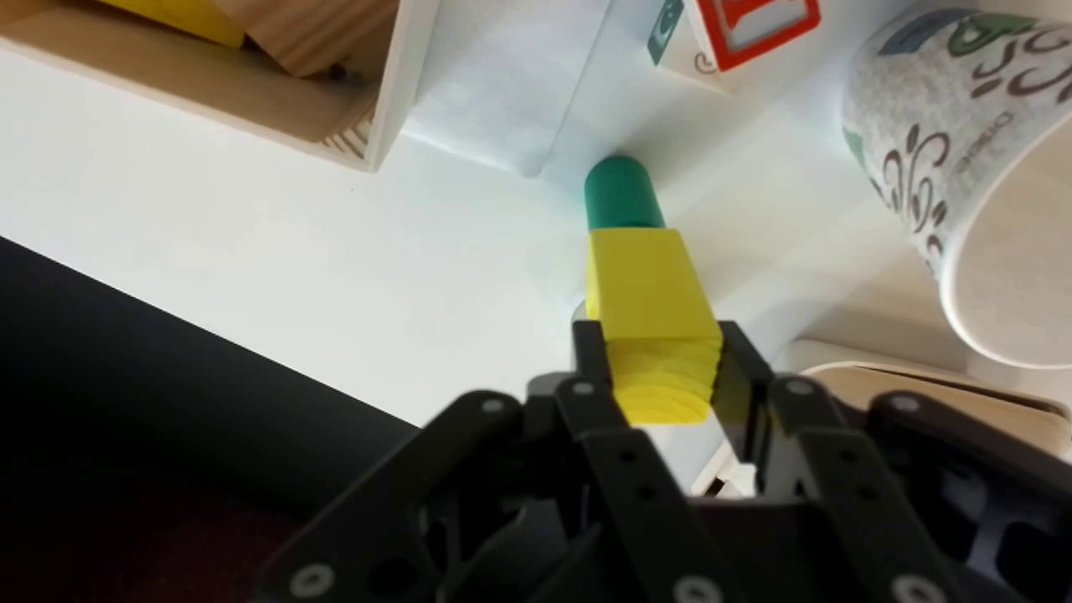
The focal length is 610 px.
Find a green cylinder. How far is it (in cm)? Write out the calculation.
Position in the image: (620, 191)
Edge pixels: (584, 194), (654, 191)
Apparent size = √((654 - 584)² + (194 - 191)²) = 70 px
True size ≈ 2.8 cm
Depth = focal length × true size / apparent size = 610 × 2.8 / 70 = 24.4 cm
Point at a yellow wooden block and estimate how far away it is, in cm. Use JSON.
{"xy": [646, 298], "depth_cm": 16.7}
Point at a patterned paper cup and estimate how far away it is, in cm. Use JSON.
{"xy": [958, 93], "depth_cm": 16.9}
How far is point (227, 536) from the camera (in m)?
0.748
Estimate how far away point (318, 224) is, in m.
0.278
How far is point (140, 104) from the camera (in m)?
0.247
